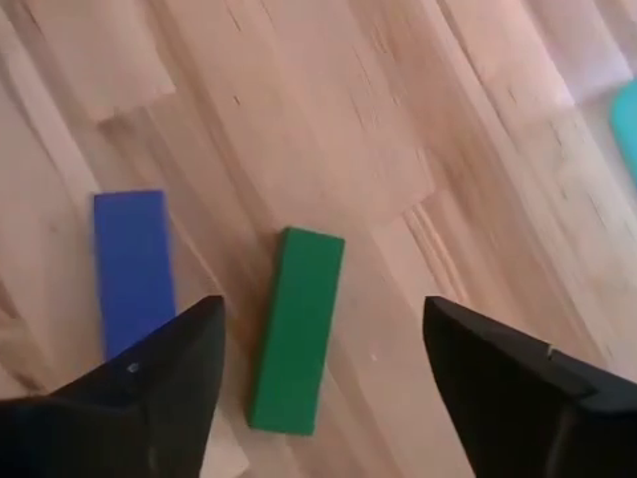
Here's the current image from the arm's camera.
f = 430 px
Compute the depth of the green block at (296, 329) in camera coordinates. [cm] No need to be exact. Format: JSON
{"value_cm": 16}
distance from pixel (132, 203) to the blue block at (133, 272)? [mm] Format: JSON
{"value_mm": 24}
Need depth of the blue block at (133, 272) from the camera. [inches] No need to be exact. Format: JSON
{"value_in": 6}
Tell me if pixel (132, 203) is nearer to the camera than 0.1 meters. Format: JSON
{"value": false}
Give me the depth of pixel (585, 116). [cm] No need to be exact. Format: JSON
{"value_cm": 23}
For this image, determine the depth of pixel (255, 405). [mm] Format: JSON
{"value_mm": 152}
